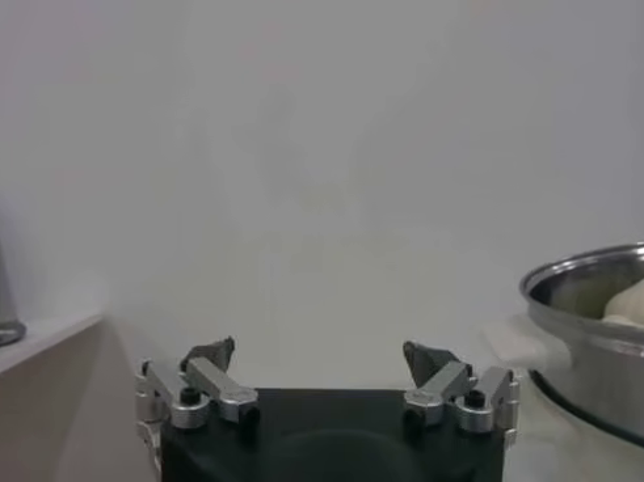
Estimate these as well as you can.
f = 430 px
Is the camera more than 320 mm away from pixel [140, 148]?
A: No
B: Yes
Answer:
B
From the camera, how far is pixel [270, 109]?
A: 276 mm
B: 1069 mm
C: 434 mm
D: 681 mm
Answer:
D
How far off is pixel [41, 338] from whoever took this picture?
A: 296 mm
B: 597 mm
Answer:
B
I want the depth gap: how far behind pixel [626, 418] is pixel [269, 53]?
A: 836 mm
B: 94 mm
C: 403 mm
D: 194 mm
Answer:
C
